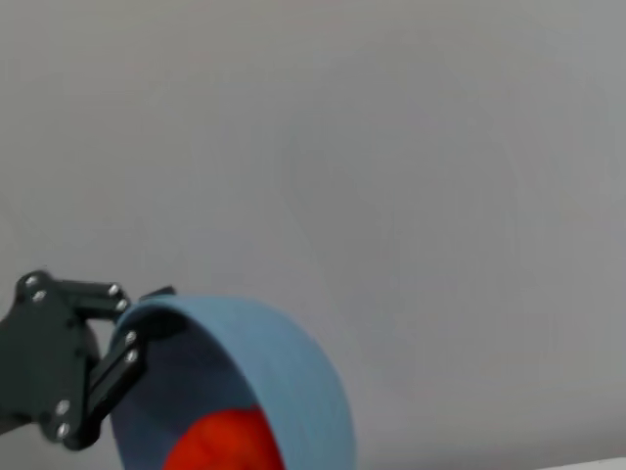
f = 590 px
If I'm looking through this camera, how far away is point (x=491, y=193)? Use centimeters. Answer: 44.7 cm
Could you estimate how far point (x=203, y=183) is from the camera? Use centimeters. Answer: 55.6 cm
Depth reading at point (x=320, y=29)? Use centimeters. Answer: 45.3 cm
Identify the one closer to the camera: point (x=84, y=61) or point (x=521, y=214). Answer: point (x=521, y=214)
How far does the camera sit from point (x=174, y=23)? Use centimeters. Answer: 50.3 cm
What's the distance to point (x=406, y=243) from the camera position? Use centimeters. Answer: 49.1 cm
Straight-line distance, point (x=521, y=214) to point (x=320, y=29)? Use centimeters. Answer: 20.6 cm
